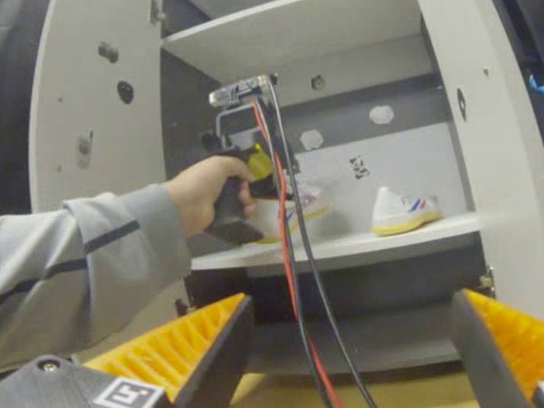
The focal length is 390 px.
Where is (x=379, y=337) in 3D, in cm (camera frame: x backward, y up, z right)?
(-60.6, -26.4, 17.0)

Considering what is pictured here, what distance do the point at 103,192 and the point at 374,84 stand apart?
1.960 feet

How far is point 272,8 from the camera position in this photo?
0.569m

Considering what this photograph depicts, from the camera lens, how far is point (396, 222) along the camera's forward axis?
509 mm

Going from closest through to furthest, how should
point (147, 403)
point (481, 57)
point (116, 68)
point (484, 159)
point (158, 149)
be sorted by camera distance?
point (147, 403), point (481, 57), point (484, 159), point (116, 68), point (158, 149)

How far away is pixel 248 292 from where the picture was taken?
32.33 inches

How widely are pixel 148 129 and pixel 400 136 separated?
0.498 m

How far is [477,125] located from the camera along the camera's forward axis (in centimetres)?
33.9

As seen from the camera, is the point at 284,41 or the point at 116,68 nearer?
the point at 116,68

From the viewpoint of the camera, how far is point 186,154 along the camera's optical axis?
0.698 metres

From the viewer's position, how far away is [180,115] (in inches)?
27.51

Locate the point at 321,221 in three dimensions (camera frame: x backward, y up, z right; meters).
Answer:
(-0.823, -0.043, 0.105)

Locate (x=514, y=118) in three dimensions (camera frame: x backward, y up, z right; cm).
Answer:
(-22.0, 6.3, 16.6)

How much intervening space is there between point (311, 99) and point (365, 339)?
22.33 inches

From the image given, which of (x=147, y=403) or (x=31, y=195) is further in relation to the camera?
(x=31, y=195)

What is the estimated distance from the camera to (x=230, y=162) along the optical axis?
1.523 ft

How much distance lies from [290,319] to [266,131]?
524mm

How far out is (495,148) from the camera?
0.950ft

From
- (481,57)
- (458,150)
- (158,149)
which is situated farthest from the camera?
(458,150)

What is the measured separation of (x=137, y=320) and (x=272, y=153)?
1.007 feet

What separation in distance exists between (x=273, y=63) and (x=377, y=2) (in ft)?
1.045

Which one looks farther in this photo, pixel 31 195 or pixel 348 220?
pixel 348 220

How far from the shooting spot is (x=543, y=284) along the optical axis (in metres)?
0.230
